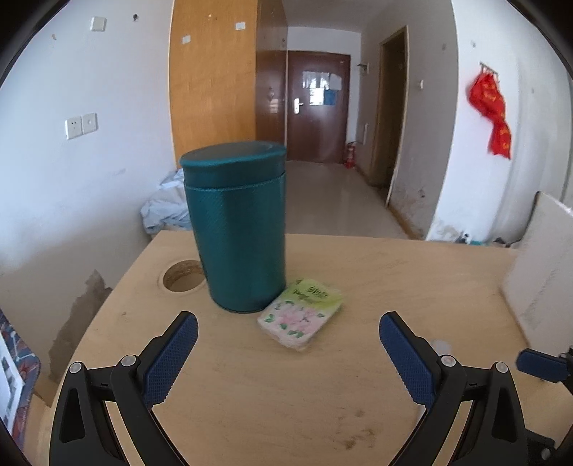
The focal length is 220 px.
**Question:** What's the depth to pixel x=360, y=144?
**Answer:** Approximately 313 centimeters

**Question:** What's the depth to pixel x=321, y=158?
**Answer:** Approximately 370 centimeters

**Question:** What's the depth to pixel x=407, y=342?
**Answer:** Approximately 8 centimeters

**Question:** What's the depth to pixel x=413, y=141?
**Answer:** Approximately 158 centimeters

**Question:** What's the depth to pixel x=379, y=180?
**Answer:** Approximately 264 centimeters

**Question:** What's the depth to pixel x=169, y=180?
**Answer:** Approximately 123 centimeters

